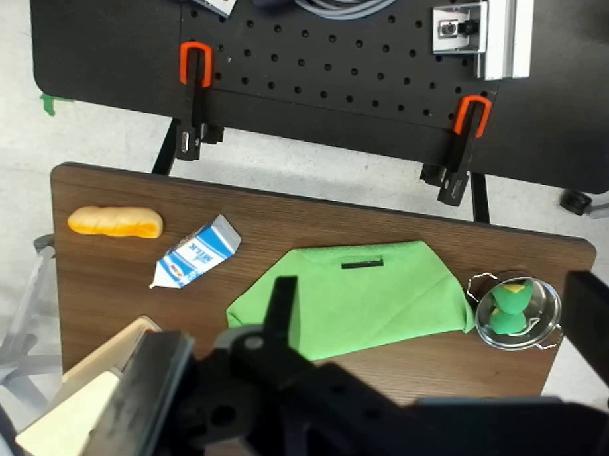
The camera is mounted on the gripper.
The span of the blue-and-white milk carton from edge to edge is 4.2 centimetres.
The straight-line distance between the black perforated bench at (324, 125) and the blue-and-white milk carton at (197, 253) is 19.2 centimetres.
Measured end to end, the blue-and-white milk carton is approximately 11.5 centimetres.
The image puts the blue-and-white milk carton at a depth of 52.2 centimetres.
